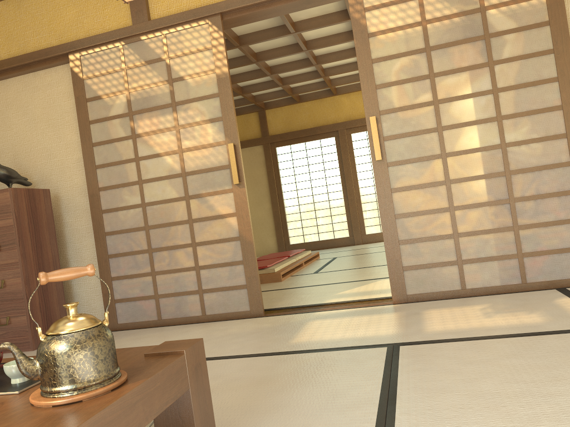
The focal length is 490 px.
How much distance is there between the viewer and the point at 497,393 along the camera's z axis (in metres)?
1.65

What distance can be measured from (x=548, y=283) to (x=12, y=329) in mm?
3713

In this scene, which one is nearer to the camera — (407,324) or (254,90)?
(407,324)

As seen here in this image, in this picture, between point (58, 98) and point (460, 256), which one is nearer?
point (460, 256)

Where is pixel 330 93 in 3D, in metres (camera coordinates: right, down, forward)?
(0.88, -2.30, 9.43)

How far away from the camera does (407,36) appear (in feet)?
11.0

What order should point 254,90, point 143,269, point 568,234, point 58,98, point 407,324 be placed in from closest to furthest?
point 407,324 < point 568,234 < point 143,269 < point 58,98 < point 254,90

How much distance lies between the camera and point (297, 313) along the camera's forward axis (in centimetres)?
353

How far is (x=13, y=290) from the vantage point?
11.8 ft

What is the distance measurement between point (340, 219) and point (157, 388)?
27.6ft

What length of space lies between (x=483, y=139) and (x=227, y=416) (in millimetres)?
2423

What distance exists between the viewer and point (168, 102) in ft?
12.4

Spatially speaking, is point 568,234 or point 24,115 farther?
point 24,115

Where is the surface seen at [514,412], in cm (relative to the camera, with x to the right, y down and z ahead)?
(69, 60, 149)

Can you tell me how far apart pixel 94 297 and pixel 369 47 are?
115 inches

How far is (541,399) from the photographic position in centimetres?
155

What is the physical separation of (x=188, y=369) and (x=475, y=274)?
7.92 feet

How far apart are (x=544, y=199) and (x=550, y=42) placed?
995 mm

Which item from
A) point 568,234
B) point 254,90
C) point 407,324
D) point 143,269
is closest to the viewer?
point 407,324

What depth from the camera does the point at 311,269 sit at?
628 cm

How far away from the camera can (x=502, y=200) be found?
127 inches

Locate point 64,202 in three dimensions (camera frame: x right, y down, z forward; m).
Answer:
(-1.85, -0.09, 4.14)

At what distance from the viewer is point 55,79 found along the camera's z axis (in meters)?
4.14
